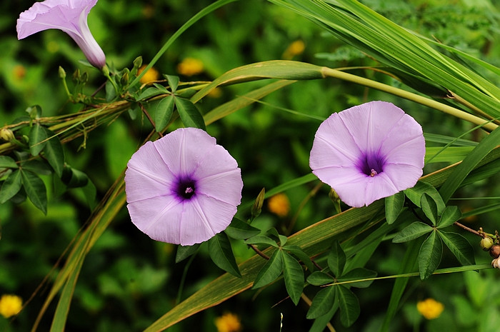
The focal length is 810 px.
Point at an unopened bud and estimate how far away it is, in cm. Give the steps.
Pixel: (258, 204)
Edges: (253, 218), (264, 188)
Size in pixels = √((264 - 253)² + (218 - 188)²) = 32 px
Real size ≈ 2.1 cm
Depth = focal length · real size / size in pixels = 810 · 2.1 / 32 = 53.2 cm
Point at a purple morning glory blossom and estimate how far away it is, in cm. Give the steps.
Pixel: (182, 188)
Edges: (128, 208), (236, 166)
Size in pixels = √((236 - 128)² + (208 - 166)²) = 116 px
Real size ≈ 7.0 cm
Depth = focal length · real size / size in pixels = 810 · 7.0 / 116 = 48.9 cm
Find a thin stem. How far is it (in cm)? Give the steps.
Pixel: (408, 97)
Edges: (321, 68), (497, 126)
Size in pixels = √((497 - 321)² + (126 - 68)²) = 185 px
Real size ≈ 12.2 cm
Depth = focal length · real size / size in pixels = 810 · 12.2 / 185 = 53.4 cm
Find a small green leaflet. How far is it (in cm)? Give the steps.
Pixel: (293, 276)
Edges: (286, 252), (298, 303)
Size in pixels = √((298 - 286)² + (303 - 252)²) = 52 px
Real size ≈ 3.3 cm
Depth = focal length · real size / size in pixels = 810 · 3.3 / 52 = 51.4 cm
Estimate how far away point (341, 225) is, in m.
0.523
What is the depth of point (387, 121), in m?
0.481
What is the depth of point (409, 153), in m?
0.473
